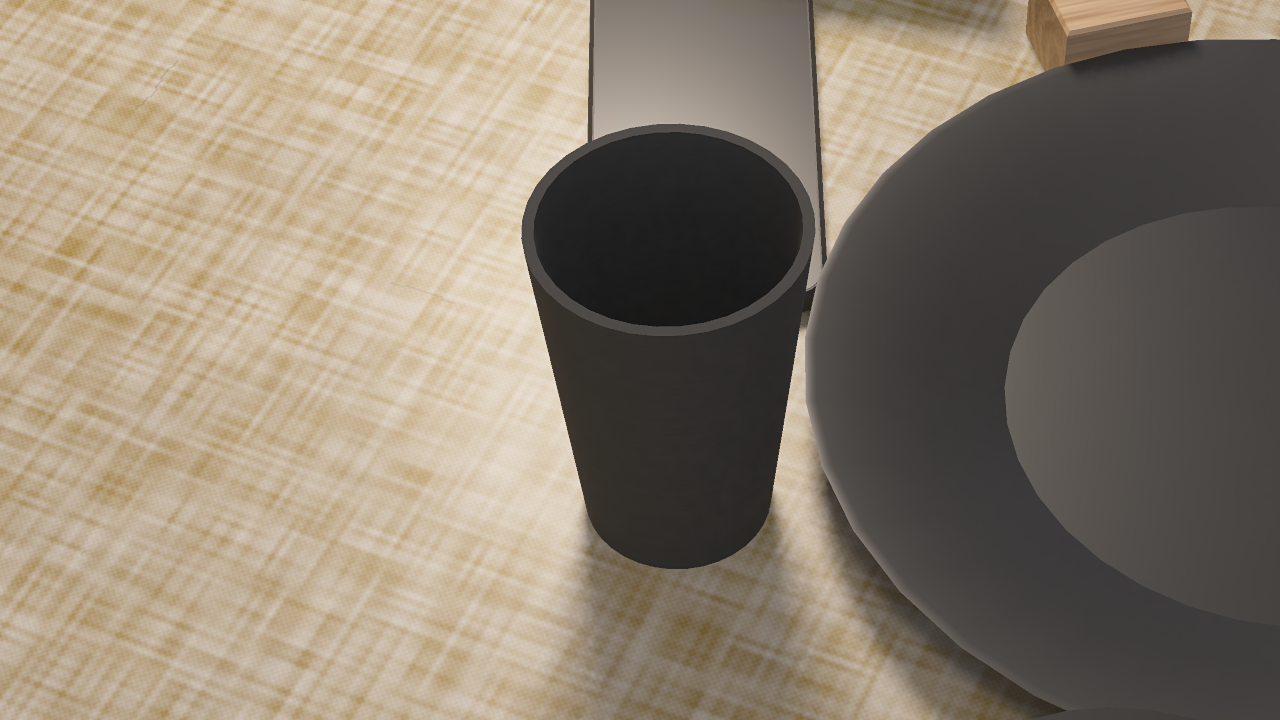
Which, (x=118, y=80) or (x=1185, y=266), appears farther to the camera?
(x=118, y=80)

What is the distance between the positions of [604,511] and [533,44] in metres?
0.202

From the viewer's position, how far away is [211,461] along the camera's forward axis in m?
0.821

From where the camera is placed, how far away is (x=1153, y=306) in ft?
2.761

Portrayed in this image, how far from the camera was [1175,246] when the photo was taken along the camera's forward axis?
856mm

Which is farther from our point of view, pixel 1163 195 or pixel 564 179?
pixel 1163 195

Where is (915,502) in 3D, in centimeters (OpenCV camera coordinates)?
(7.2, 3.7, 78.5)

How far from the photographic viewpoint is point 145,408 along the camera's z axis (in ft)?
2.737

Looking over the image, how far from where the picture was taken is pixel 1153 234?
0.860 m

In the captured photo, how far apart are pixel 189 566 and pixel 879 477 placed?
18.5 cm

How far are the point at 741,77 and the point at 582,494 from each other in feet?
0.528

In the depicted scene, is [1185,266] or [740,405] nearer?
[740,405]

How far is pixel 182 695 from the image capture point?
769 millimetres

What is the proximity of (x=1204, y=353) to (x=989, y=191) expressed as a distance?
0.261 ft

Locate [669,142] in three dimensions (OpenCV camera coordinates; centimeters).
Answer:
(0.7, -5.5, 75.3)

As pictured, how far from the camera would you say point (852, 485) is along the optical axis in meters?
0.784

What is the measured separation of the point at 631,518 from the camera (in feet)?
2.543

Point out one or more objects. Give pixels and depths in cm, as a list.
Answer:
- cup (672, 390): 72.3 cm
